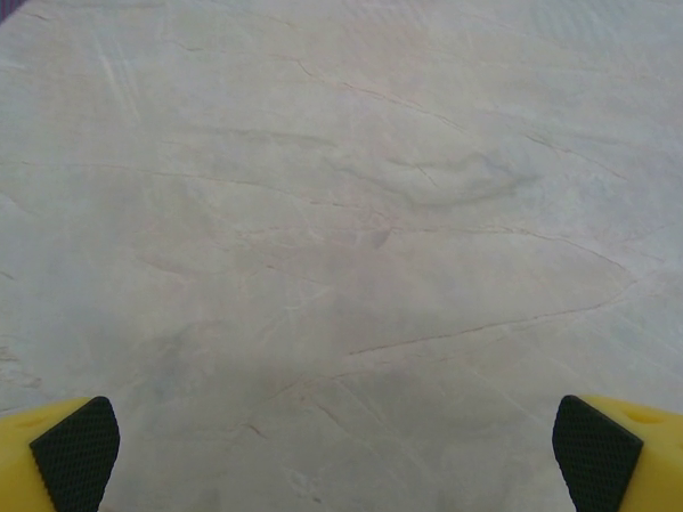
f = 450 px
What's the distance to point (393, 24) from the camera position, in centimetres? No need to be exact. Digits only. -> 29
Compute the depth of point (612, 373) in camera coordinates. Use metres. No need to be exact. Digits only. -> 0.16
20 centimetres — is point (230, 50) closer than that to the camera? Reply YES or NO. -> NO
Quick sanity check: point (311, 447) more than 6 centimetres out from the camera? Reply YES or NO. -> YES
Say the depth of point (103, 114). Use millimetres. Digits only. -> 227
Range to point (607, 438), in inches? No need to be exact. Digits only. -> 3
